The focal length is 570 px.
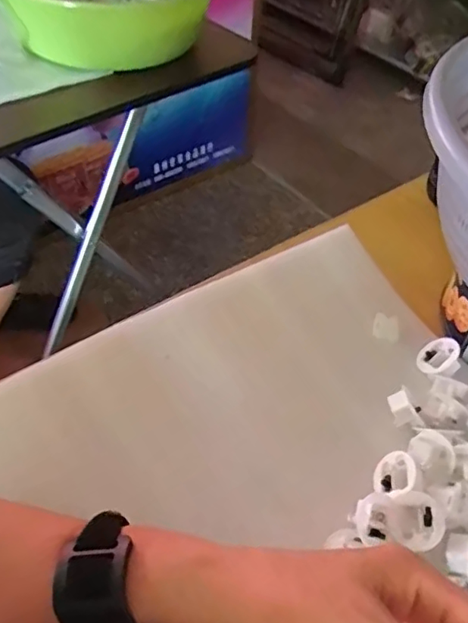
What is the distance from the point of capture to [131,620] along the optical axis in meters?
0.264

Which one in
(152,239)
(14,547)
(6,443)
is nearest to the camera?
(14,547)

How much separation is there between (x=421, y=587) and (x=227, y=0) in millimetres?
1571

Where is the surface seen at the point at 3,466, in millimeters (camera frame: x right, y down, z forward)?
(-166, 112, 412)

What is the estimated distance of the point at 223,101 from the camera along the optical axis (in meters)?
1.584

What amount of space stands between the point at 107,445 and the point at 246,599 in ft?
0.720

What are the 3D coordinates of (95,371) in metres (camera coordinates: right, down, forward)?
(-0.098, 0.042, 0.404)

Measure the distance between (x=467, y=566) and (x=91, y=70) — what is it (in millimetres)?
712

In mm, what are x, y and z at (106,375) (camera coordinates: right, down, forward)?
(-91, 46, 409)

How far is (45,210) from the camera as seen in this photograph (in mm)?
904

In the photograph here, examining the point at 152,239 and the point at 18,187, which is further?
the point at 152,239

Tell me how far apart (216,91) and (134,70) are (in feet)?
2.560

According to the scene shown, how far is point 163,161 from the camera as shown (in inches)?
63.99

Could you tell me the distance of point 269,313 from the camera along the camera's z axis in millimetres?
441

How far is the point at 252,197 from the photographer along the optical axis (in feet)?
5.958

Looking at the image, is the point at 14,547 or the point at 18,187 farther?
the point at 18,187

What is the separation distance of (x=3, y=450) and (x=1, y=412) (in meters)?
0.034

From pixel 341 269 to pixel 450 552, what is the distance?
0.712 ft

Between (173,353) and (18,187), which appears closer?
(173,353)

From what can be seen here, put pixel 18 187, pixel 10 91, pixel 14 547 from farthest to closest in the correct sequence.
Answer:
pixel 18 187 → pixel 10 91 → pixel 14 547

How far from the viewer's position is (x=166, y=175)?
5.511ft

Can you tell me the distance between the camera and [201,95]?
151.6 cm

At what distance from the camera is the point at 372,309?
45.8cm
